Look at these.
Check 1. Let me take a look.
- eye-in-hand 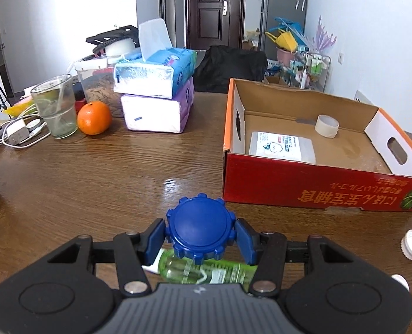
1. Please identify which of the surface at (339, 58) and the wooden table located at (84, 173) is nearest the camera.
Weighing the surface at (339, 58) against the wooden table located at (84, 173) for camera distance, the nearer is the wooden table located at (84, 173).
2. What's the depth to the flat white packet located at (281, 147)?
The flat white packet located at (281, 147) is at a depth of 25.8 cm.
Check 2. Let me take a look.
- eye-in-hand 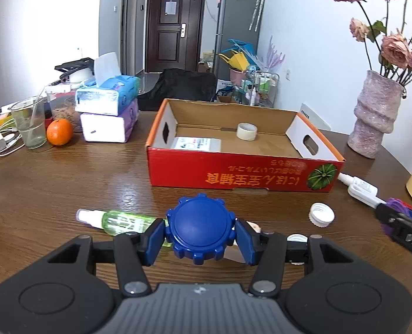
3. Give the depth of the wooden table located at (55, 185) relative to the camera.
The camera depth at the wooden table located at (55, 185) is 31.1 cm.
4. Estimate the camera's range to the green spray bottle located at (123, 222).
The depth of the green spray bottle located at (123, 222) is 23.7 cm.
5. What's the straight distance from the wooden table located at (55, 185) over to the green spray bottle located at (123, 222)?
A straight line from the wooden table located at (55, 185) to the green spray bottle located at (123, 222) would be 17.9 cm long.
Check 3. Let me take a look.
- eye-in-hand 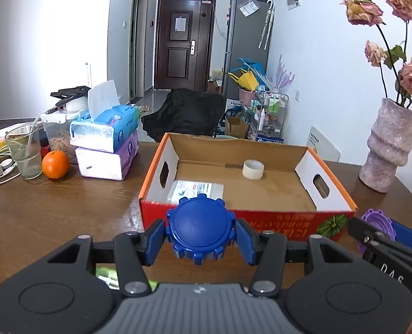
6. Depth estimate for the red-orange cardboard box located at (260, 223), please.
Along the camera's viewing axis, the red-orange cardboard box located at (260, 223) is 28.4 cm out.
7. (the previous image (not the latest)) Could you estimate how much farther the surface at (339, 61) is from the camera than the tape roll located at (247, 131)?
Seen from the camera, the surface at (339, 61) lies further off than the tape roll located at (247, 131) by about 49.0 cm.
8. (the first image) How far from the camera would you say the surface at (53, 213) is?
The surface at (53, 213) is at a depth of 22.5 cm.
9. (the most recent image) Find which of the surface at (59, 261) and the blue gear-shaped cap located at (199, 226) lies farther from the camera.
Given the surface at (59, 261) and the blue gear-shaped cap located at (199, 226), the farther one from the lens is the blue gear-shaped cap located at (199, 226).
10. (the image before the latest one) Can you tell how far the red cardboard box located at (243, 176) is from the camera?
Judging by eye, the red cardboard box located at (243, 176) is 33.1 cm from the camera.
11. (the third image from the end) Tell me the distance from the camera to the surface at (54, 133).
From where the picture was taken, the surface at (54, 133) is about 34.1 cm away.
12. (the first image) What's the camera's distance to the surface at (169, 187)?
Relative to the camera, the surface at (169, 187) sits at a depth of 26.7 cm.
